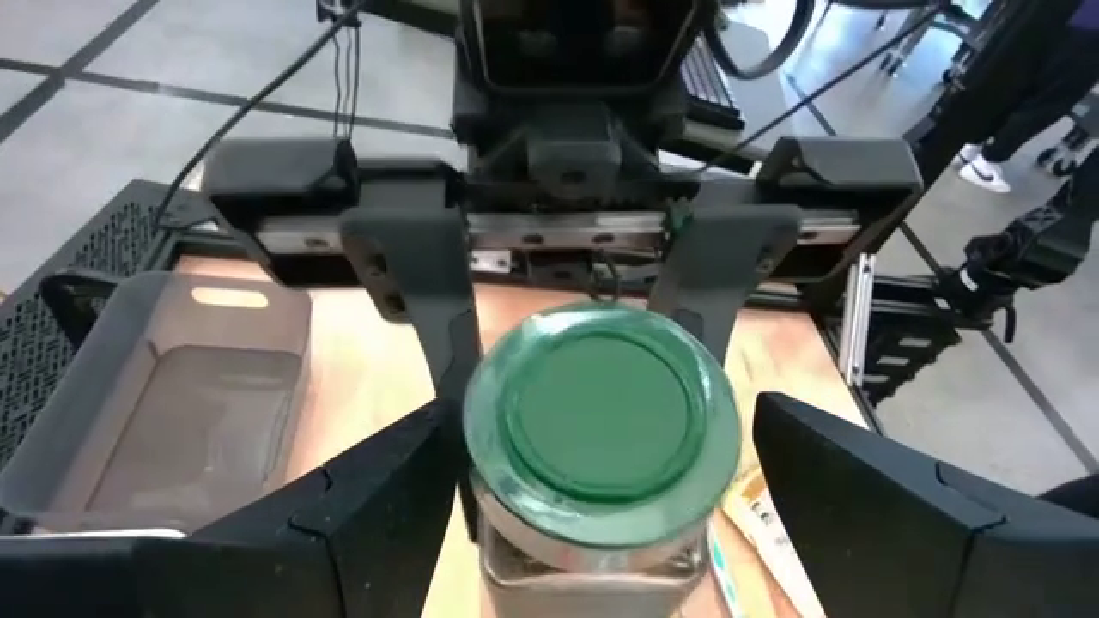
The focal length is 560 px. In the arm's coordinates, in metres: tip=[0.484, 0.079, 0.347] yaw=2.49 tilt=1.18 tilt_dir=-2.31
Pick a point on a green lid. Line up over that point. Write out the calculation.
Green lid: at (605, 426)
Where the gripper would land: (605, 411)
Offset right in the image ≈ -0.006 m
Offset up in the image ≈ -0.016 m
Image right, in the arm's axes = (cos(yaw), sin(yaw)) = (cos(2.49), sin(2.49)) = (-0.795, 0.606)
Image up, in the arm's axes = (-sin(yaw), cos(yaw)) = (-0.606, -0.795)
Move = offset right × image right + offset up × image up = -0.006 × (-0.795, 0.606) + (-0.016) × (-0.606, -0.795) = (0.014, 0.009) m
Target = tip + move = (0.484, 0.079) + (0.014, 0.009) = (0.498, 0.088) m
Length of the move = √(0.014² + 0.009²) = 0.017 m
Already lined up (within 0.02 m)? 0.017 < 0.02, so yes
